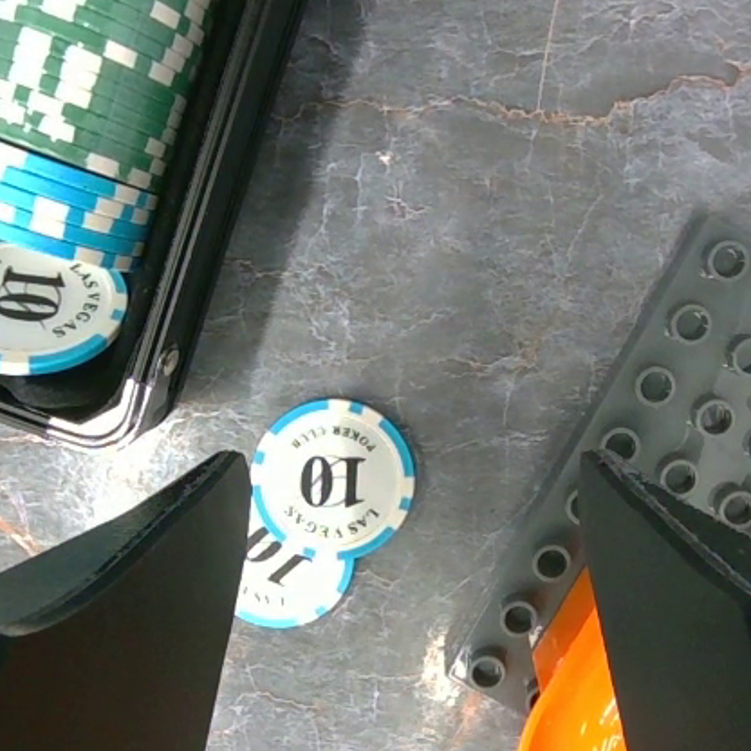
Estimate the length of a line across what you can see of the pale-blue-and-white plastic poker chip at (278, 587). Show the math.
True size ≈ 2.3 cm
Endpoints: (258, 626), (298, 551)
Apparent size = √((298 − 258)² + (626 − 551)²) = 85 px
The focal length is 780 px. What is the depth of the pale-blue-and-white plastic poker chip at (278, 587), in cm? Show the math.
Distance = focal length × true size / apparent size = 780 × 2.3 / 85 = 21.1 cm
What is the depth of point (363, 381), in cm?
19.2
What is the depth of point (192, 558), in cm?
11.1
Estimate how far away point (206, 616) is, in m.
0.12
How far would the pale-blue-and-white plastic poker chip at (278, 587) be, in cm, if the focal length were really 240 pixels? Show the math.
Distance = focal length × true size / apparent size = 240 × 2.3 / 85 = 6.5 cm
